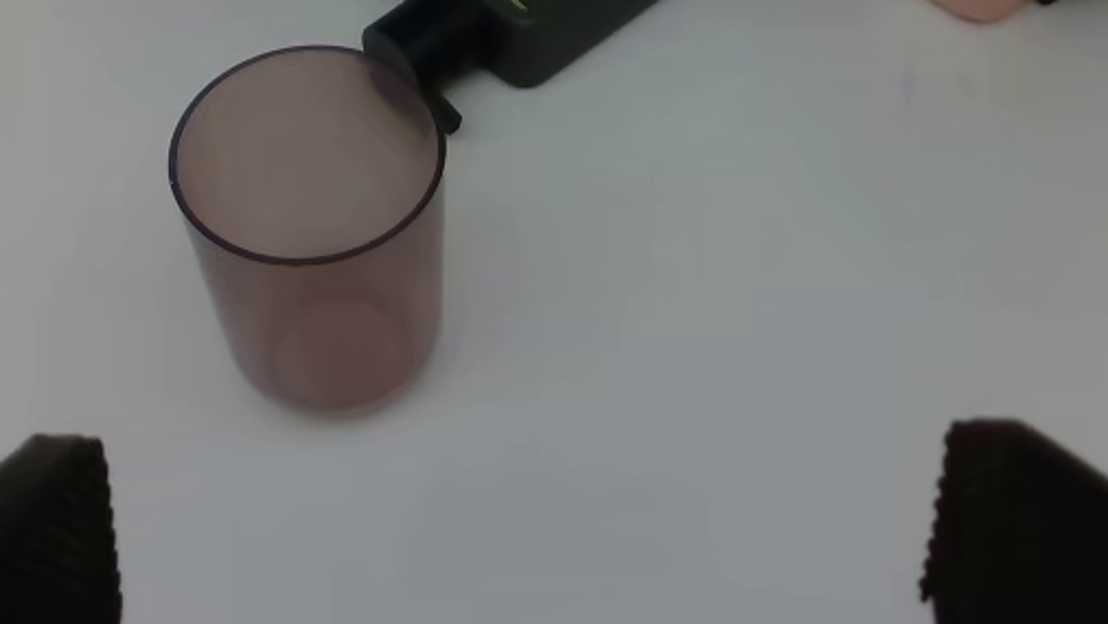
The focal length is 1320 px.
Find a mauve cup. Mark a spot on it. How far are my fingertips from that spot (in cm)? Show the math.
Where the fingertips would meet: pixel (521, 473), depth ≈ 12.4 cm
Mauve cup: pixel (309, 152), depth ≈ 37.6 cm
Forward = object depth - fingertip depth = 37.6 - 12.4 = 25.2 cm
Right of the fingertips ≈ -5.3 cm
Down from the fingertips ≈ -3.0 cm
Total distance = √(forward² + right² + down²) = √(25.2² + (-5.3)² + (-3.0)²) = 25.9 cm
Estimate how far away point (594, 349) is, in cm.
40.8
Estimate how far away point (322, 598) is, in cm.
36.0
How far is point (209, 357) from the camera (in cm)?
40.6
